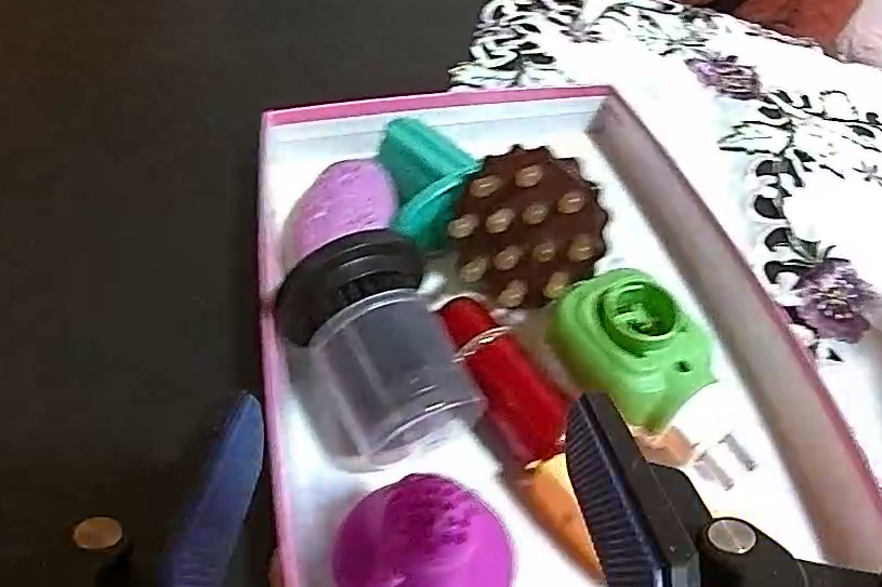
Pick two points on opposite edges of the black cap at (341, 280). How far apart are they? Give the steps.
Real size ≈ 5.4 cm
Endpoints: (274, 316), (414, 243)
Size in the image = √((414 - 274)² + (316 - 243)²) = 158 px
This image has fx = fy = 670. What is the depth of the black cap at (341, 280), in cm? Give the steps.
Distance = focal length · real size / size in the image = 670 · 5.4 / 158 = 22.9 cm
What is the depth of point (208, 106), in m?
0.380
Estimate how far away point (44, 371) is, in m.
0.240
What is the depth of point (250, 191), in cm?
32.5
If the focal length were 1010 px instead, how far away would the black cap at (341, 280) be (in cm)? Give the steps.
Distance = focal length · real size / size in the image = 1010 · 5.4 / 158 = 34.5 cm
